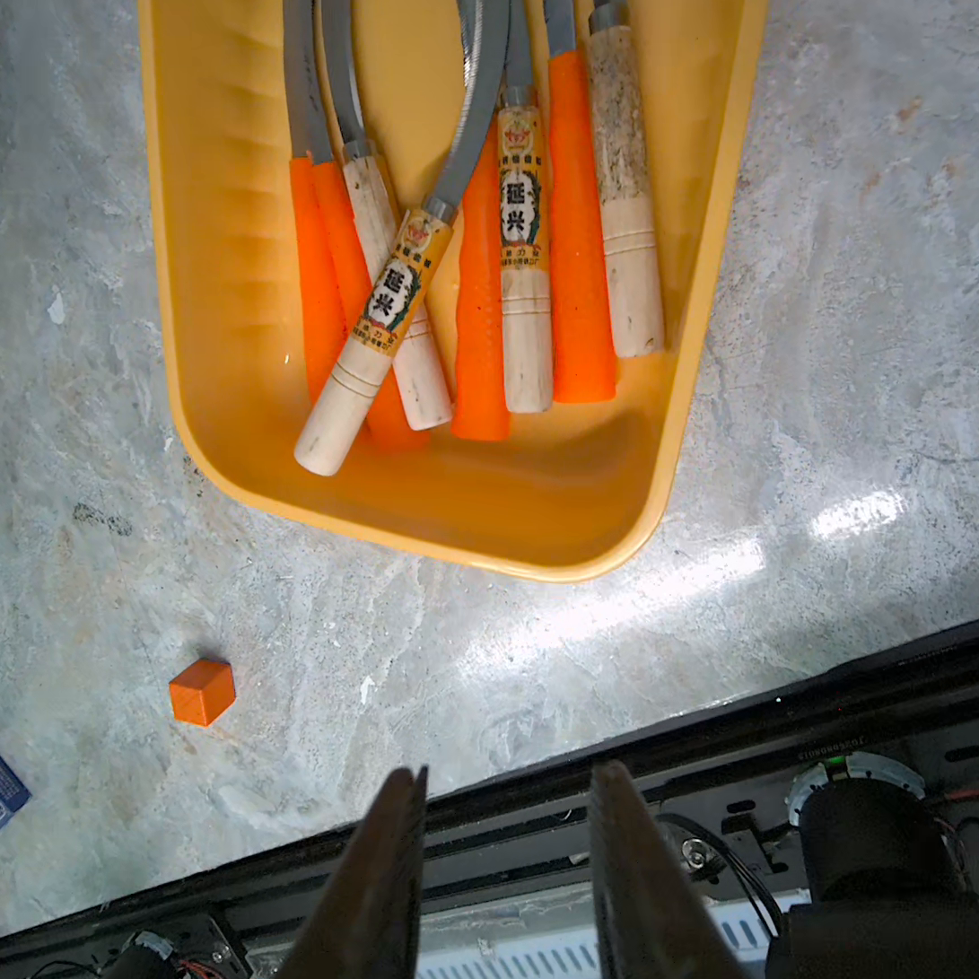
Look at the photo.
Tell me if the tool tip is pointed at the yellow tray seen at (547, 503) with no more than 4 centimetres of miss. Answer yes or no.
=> No
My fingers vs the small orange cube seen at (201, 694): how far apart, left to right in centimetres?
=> Left by 20.6 centimetres
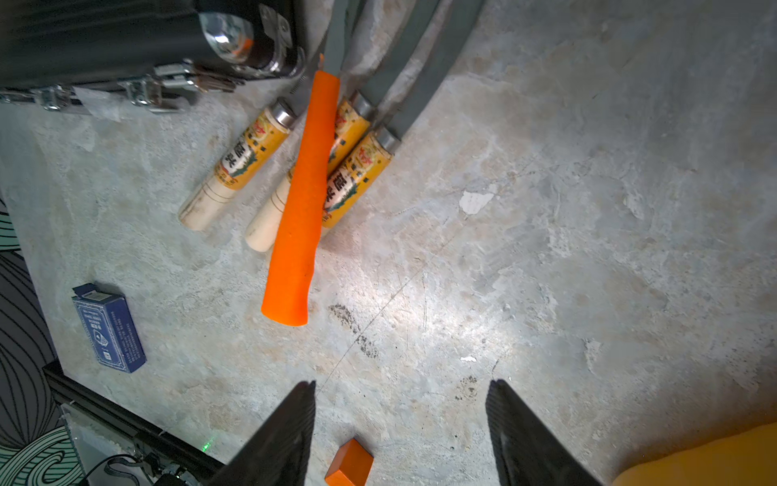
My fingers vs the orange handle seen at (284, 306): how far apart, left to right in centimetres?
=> Left by 7.2 centimetres
